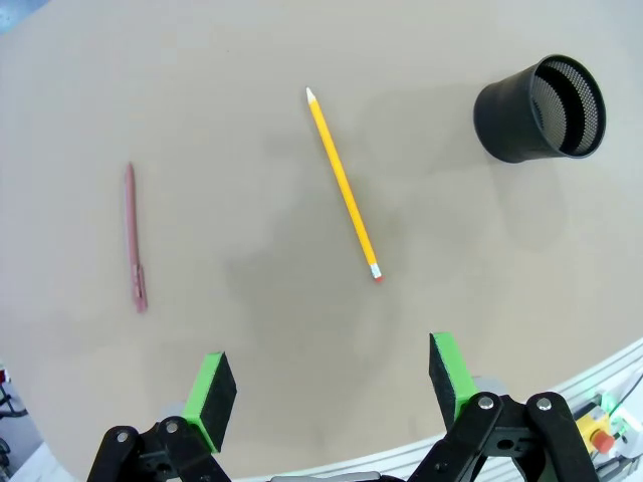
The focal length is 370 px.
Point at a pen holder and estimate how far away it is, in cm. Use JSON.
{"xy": [543, 107], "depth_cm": 27.8}
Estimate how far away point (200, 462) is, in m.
0.082
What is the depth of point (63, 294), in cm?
32.1
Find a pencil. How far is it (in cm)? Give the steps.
Position in the image: (343, 184)
Endpoints: (307, 87), (379, 281)
Span in the image = √((379 - 307)² + (281 - 87)²) = 207 px
Real span ≈ 18.5 cm
Distance from the camera = focal length × real span / span in the image = 370 × 18.5 / 207 = 33.1 cm
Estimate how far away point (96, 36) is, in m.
0.279
